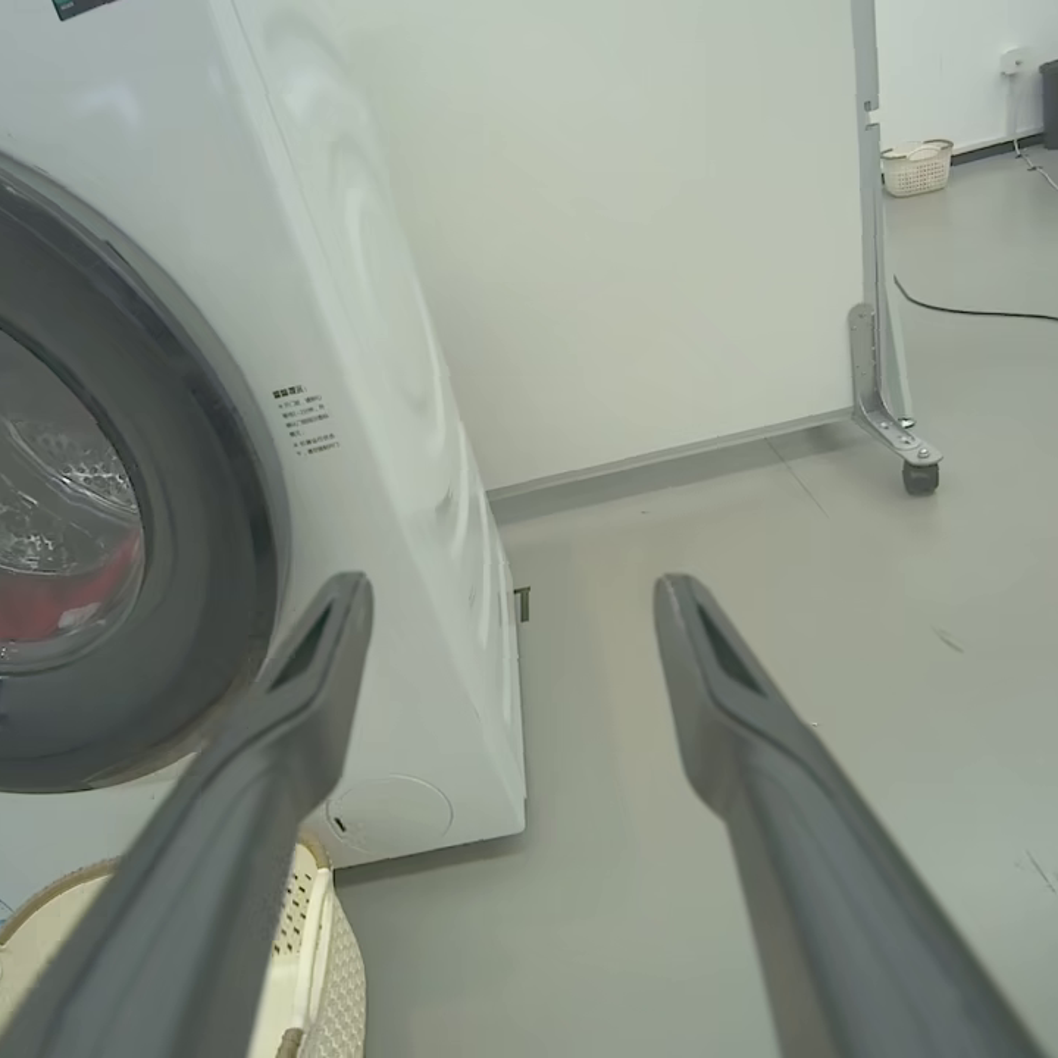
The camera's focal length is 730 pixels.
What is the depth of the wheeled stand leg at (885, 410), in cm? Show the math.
Actual span: about 24.2 cm
Endpoints: (849, 330), (924, 494)
Span in the image = sqrt((924 - 849)^2 + (494 - 330)^2) = 180 px
Depth = focal length * actual span / span in the image = 730 * 24.2 / 180 = 98.1 cm
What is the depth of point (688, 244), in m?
0.914
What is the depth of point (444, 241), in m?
0.912
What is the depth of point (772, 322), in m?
0.966
